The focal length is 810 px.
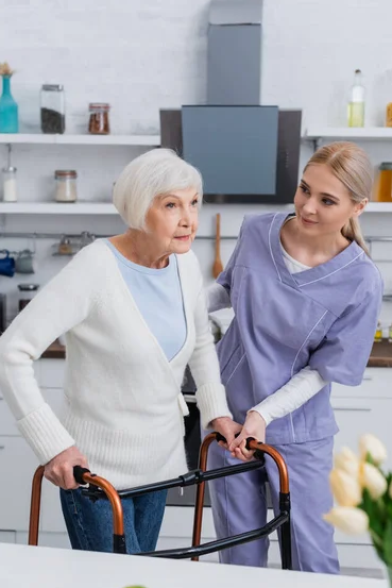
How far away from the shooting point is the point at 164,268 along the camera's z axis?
70.0 inches

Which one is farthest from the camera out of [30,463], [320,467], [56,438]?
[30,463]

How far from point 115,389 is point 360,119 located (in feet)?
7.57

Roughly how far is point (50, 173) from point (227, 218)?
858 millimetres

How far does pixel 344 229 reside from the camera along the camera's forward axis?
2.07m

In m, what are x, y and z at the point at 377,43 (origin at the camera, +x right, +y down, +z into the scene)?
(0.82, -1.14, 3.68)

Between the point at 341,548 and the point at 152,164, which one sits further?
the point at 341,548

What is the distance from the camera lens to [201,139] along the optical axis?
3.44 meters

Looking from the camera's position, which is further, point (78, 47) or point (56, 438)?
point (78, 47)

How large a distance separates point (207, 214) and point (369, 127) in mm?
841

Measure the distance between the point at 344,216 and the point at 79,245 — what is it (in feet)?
6.79

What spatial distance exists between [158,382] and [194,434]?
59.1 inches

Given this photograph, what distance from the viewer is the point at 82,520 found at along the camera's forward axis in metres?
1.72

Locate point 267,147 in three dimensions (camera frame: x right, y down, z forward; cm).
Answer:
(30, -62, 344)

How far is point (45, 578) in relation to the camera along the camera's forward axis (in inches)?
48.0

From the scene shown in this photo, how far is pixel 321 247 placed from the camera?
2.03 m

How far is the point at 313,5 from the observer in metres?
3.66

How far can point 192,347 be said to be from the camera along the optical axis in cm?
181

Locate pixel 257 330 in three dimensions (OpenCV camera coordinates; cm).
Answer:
(15, 9, 202)

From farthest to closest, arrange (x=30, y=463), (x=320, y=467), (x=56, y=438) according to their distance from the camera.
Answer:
(x=30, y=463) → (x=320, y=467) → (x=56, y=438)

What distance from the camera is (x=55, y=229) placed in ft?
12.5

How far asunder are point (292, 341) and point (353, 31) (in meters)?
2.17

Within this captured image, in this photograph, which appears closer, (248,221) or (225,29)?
(248,221)
